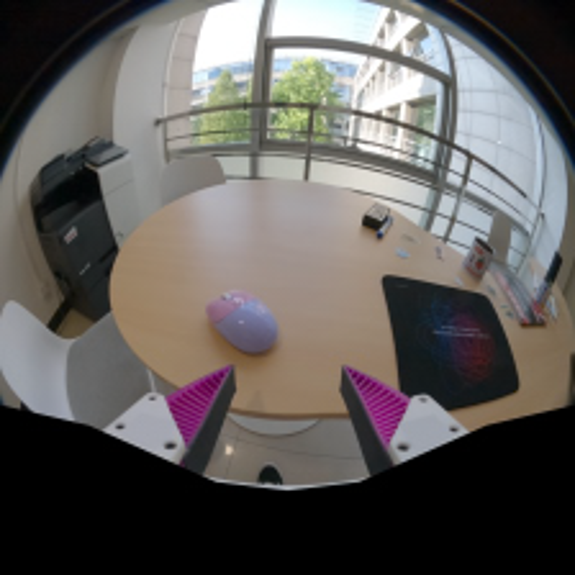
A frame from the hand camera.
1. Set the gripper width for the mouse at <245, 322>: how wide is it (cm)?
I'd say 5.7 centimeters.
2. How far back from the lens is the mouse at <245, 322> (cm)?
That's 24.4 centimeters.
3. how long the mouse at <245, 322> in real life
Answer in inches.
Probably 3.2 inches.
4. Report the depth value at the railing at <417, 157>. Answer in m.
1.286 meters from the camera.
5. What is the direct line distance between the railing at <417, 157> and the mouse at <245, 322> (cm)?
It comes to 179.2 centimeters.
